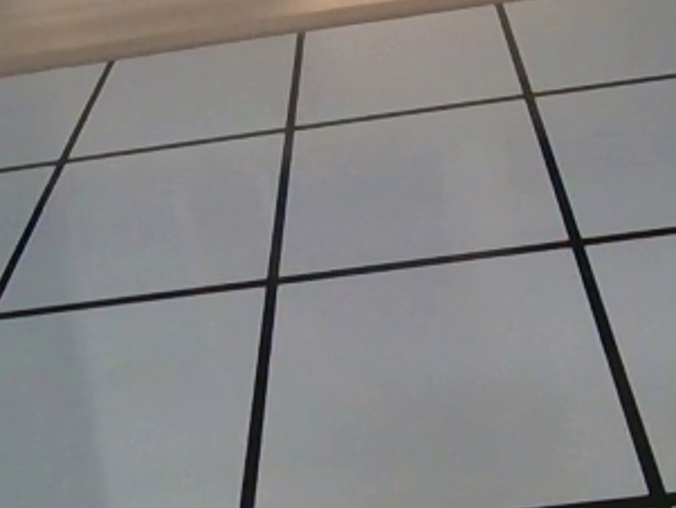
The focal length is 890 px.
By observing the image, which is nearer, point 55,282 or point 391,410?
point 391,410

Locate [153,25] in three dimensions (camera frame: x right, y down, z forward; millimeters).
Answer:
(-100, -124, 488)

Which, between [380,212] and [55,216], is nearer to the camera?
[380,212]

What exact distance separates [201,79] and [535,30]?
0.16 metres

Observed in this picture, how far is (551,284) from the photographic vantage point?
26.9 centimetres

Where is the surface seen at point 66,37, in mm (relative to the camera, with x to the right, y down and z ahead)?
(-149, -119, 494)

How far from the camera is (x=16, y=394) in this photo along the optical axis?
27.1 centimetres

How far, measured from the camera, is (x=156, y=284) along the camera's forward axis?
0.996ft

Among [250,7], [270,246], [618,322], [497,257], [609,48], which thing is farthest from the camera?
[250,7]

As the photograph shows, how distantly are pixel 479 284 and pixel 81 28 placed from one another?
312mm

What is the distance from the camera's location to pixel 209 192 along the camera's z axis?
0.34 metres

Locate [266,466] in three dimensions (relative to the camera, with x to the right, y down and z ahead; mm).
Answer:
(-19, 55, 233)

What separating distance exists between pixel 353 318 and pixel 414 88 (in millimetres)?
145

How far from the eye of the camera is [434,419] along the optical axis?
9.26 inches

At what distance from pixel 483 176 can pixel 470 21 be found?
0.448 ft

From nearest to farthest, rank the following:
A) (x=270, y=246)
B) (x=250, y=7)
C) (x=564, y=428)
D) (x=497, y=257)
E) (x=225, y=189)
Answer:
(x=564, y=428) < (x=497, y=257) < (x=270, y=246) < (x=225, y=189) < (x=250, y=7)

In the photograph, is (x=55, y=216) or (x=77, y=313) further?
(x=55, y=216)

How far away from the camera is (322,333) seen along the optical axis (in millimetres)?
270

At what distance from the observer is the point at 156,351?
276mm

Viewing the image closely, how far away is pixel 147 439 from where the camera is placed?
0.25 m

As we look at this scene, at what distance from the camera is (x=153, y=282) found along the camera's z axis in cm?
30.5

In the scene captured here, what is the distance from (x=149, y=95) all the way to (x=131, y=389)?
196mm

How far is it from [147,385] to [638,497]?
142mm
